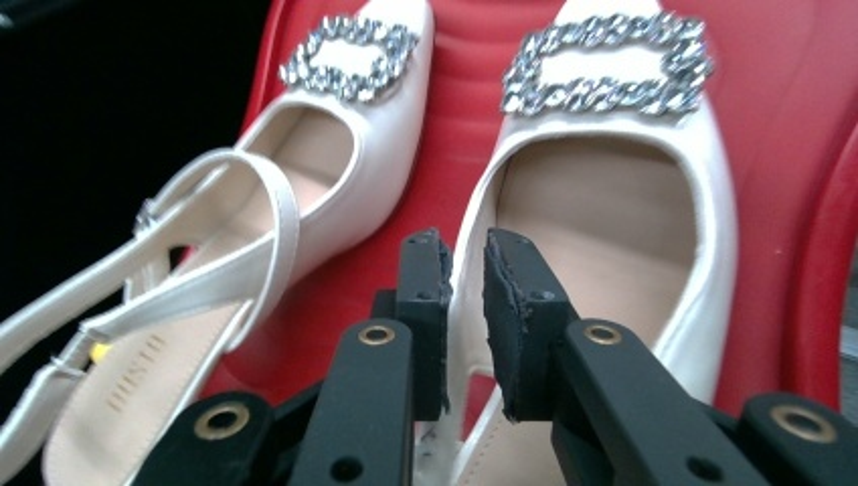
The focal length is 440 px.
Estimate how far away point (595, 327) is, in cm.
7.4
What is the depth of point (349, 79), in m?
0.169
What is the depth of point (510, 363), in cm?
8.3
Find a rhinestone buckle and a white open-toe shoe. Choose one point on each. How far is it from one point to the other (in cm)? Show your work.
Rhinestone buckle: pixel (666, 96), depth ≈ 12.5 cm
White open-toe shoe: pixel (606, 183), depth ≈ 15.5 cm
Difference across the image ≈ 2.2 cm
Depth difference = 15.5 − 12.5 = 3.0 cm
Straight-line distance = √(difference across the image² + depth difference²) = √(2.2² + 3.0²) = 3.7 cm
